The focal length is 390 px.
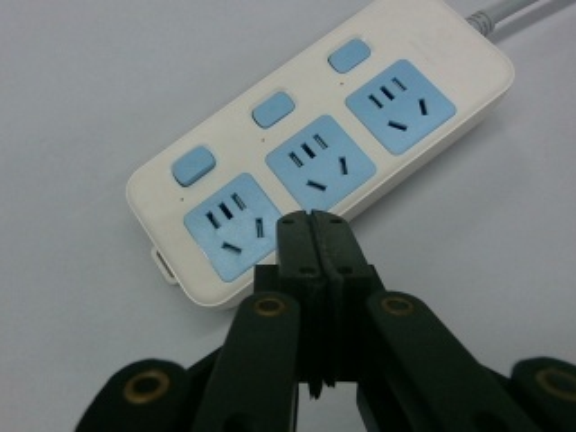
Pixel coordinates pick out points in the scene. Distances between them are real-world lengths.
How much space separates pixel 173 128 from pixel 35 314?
115mm

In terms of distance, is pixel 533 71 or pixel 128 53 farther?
pixel 128 53

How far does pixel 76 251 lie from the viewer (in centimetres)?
19.2

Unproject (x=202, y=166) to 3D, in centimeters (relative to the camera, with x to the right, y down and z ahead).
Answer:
(-3.6, -2.1, 16.3)

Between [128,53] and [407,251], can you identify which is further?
[128,53]

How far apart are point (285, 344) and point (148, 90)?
7.53 inches

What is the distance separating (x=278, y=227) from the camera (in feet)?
0.365

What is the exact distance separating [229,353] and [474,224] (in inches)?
5.96

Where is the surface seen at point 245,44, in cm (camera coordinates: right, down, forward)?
(-2.4, -9.5, 21.5)

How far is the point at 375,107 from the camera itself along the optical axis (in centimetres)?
16.4

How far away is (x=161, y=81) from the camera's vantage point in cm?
21.4

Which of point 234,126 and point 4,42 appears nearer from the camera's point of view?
point 234,126

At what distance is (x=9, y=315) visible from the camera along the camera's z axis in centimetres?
18.6

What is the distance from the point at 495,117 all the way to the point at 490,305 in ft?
0.293

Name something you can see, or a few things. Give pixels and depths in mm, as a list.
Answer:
- white power strip (319, 143): 163 mm

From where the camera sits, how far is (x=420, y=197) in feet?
0.602

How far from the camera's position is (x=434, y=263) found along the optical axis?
175 mm

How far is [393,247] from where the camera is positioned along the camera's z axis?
179 mm
